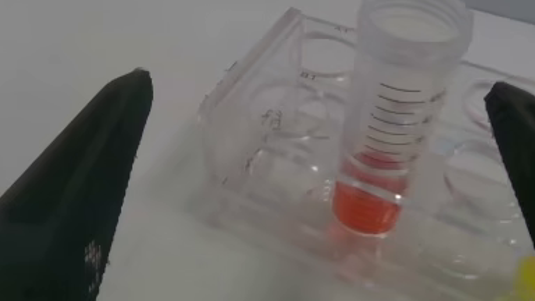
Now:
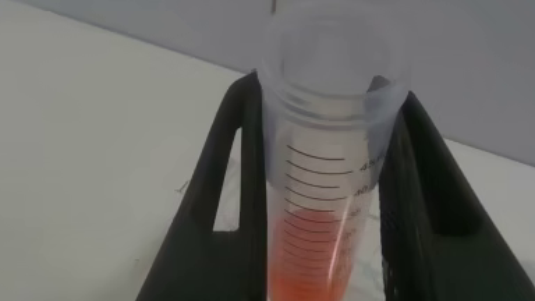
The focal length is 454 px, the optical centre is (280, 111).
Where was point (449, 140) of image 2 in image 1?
[507, 17]
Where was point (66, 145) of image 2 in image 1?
[97, 30]
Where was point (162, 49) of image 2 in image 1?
out of view
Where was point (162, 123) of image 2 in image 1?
[196, 7]
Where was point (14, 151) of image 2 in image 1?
[44, 36]
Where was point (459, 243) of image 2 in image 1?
on the gripper
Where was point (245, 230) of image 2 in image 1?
on the gripper
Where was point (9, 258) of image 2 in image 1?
[50, 132]
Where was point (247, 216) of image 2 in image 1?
on the gripper
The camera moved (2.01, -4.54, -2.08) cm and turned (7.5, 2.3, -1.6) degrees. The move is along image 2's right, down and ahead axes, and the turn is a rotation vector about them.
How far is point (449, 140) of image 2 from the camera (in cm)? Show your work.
Match in image 1: (507, 17)
Lens distortion: small
With the camera's turn undone = (507, 17) rotated by (-7.5, -2.3, 1.6) degrees = (483, 85)
Parallax in y = 85 - 140 = -55 px
Pixels from centre = 85 - 111 = -26 px
Depth = (focal length * move down - pixels from centre * move ahead) / parallax = (454 * (-4.54) - (-26) * (-2.08)) / (-55) = (-2061.16 - 54.08) / (-55) = -2115.24 / (-55) = 38.5 cm
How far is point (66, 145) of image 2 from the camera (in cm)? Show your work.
Match in image 1: (97, 30)
Lens distortion: small
With the camera's turn undone = (97, 30) rotated by (-7.5, -2.3, 1.6) degrees = (80, 84)
Parallax in y = 84 - 145 = -61 px
Pixels from centre = 84 - 111 = -27 px
Depth = (focal length * move down - pixels from centre * move ahead) / parallax = (454 * (-4.54) - (-27) * (-2.08)) / (-61) = (-2061.16 - 56.16) / (-61) = -2117.32 / (-61) = 34.7 cm
